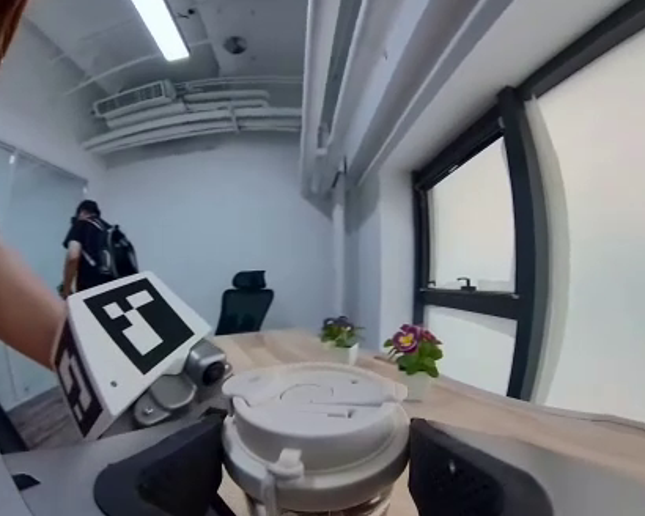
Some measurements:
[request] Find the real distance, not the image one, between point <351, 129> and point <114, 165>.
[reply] around 10.5 ft
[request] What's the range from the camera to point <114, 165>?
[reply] around 8.5 ft
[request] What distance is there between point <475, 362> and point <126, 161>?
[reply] around 13.8 ft
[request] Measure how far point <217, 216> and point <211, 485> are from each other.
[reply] around 9.5 ft
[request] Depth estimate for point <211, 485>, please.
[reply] around 0.2 ft
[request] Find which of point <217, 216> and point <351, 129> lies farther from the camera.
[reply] point <217, 216>
